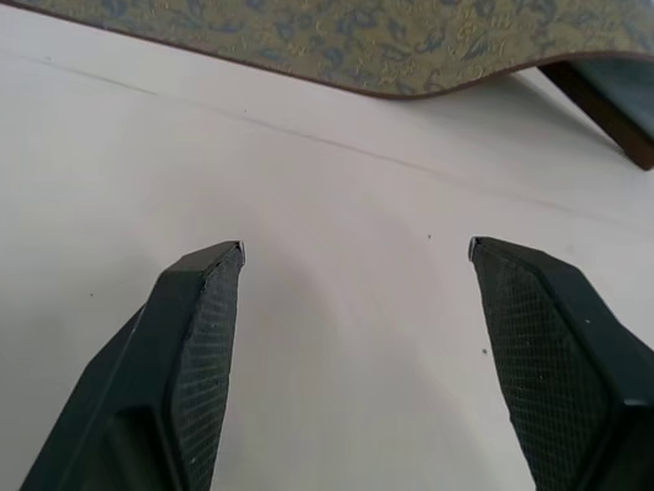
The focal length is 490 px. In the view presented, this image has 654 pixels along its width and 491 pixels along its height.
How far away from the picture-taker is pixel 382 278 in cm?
15.3

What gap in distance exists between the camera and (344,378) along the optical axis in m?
0.12

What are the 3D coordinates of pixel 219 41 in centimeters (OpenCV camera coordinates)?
(-5.0, -9.5, 22.4)

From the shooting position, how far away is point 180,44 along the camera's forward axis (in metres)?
0.22

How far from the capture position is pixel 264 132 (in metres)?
0.20

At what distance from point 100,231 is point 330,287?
0.07 m

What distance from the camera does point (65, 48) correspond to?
7.37 inches

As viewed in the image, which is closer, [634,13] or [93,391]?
[93,391]

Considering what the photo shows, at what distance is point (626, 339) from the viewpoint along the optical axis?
64 millimetres

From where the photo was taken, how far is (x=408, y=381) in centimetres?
12.6

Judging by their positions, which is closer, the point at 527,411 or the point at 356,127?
the point at 527,411

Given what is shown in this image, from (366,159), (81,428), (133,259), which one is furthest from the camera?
(366,159)

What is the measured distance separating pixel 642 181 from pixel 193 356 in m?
0.29

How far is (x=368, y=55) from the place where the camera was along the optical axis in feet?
0.82

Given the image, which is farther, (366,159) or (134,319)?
(366,159)

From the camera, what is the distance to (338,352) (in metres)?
0.13

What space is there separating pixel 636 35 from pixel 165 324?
241 mm

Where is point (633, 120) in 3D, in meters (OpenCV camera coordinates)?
(0.170, -0.069, 0.266)

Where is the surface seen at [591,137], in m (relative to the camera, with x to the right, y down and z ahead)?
(0.162, -0.067, 0.296)

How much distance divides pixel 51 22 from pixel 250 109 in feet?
0.29

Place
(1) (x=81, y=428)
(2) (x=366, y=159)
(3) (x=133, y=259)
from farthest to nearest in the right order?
(2) (x=366, y=159) > (3) (x=133, y=259) > (1) (x=81, y=428)
